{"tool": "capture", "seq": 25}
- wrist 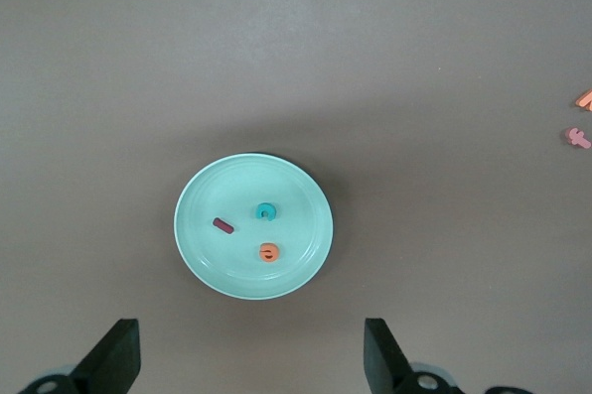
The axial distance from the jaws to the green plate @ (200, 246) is 13.2 inches.
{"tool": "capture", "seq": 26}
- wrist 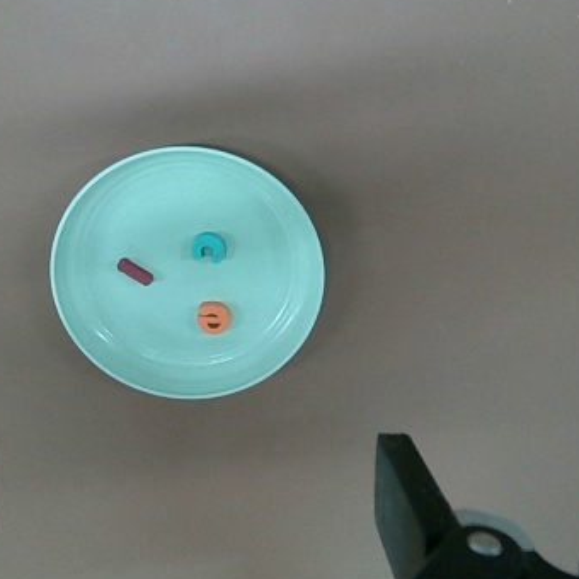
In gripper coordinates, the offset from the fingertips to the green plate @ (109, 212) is 3.0 inches left, 1.0 inches up and 12.6 inches forward.
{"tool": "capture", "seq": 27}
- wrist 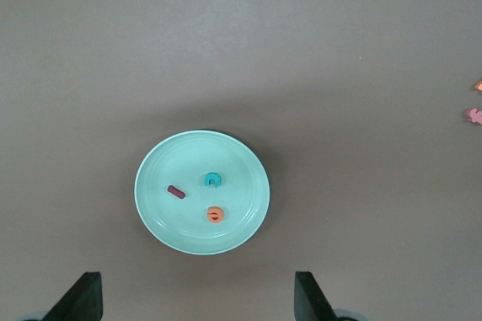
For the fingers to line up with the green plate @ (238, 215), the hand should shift 1.5 inches right.
